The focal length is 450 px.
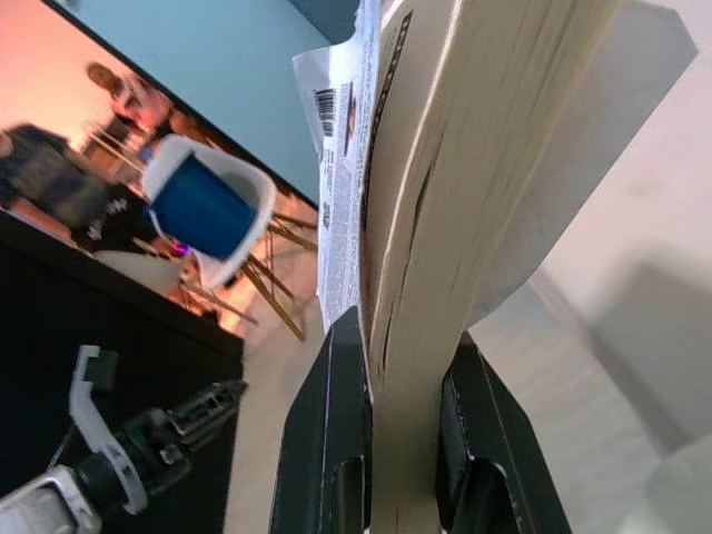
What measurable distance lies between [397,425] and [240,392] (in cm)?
36.3

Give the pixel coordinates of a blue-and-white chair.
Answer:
(210, 210)

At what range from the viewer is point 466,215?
2.47 inches

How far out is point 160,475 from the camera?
348mm

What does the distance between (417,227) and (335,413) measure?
0.029m

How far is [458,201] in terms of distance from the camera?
2.44 inches

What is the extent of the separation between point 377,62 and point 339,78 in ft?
0.255

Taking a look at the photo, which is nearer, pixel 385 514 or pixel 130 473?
pixel 385 514

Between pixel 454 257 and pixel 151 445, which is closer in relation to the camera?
pixel 454 257

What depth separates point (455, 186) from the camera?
0.061 m

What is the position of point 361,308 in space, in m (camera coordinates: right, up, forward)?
(0.001, -0.008, 0.072)

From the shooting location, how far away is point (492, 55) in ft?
0.190

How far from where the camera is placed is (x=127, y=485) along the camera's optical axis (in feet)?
1.091

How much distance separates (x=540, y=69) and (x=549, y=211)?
0.089 feet

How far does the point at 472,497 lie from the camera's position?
0.066m

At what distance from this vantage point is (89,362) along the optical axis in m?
0.367

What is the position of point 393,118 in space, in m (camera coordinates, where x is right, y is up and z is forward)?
(0.005, 0.021, 0.065)
